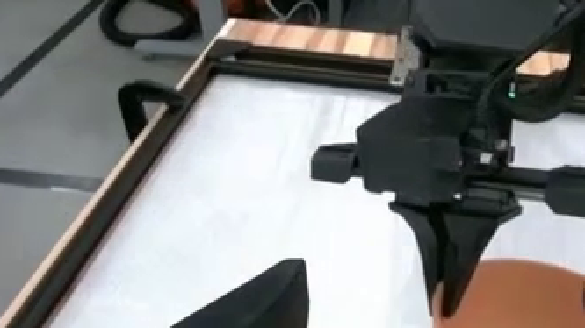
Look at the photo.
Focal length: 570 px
1. Tell me the distance from the camera to the spot at pixel (206, 325).
It's about 3.1 inches away.
2. How far away does the spot at pixel (23, 60) sit from the point where this was shot?
That's 102.0 inches.
3. Of the spot at pixel (545, 316) and the spot at pixel (234, 139), which sits deeper in the scene?
The spot at pixel (234, 139), it's more distant.
